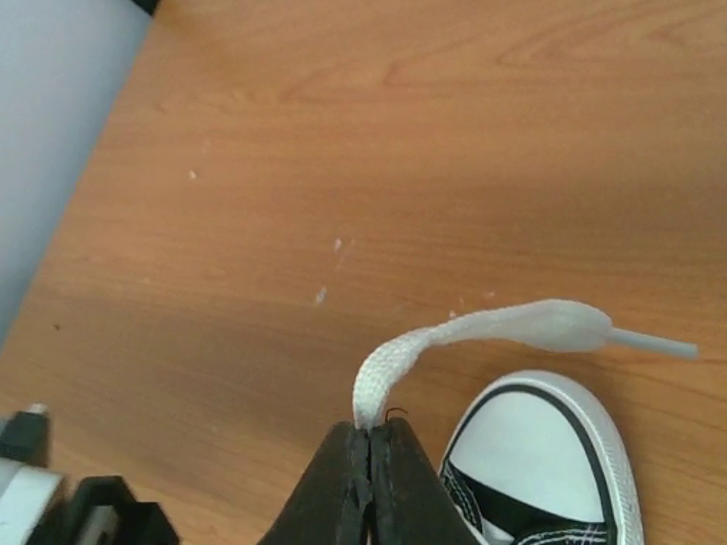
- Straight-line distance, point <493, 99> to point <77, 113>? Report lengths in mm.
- About 566 mm.
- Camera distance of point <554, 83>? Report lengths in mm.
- 342 mm from the camera.
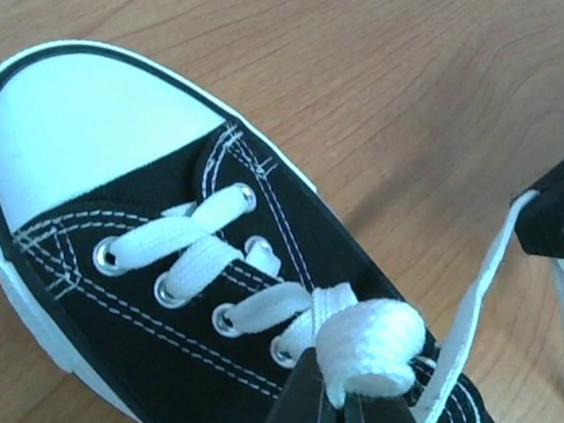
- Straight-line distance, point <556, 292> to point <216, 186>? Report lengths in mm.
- About 151 mm.
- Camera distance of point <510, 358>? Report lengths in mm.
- 199 mm from the camera.
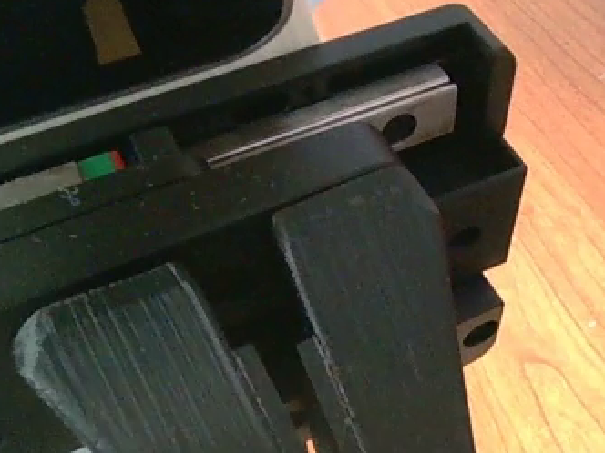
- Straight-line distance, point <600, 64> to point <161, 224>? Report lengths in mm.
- About 259 mm.
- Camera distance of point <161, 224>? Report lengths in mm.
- 82 mm from the camera.
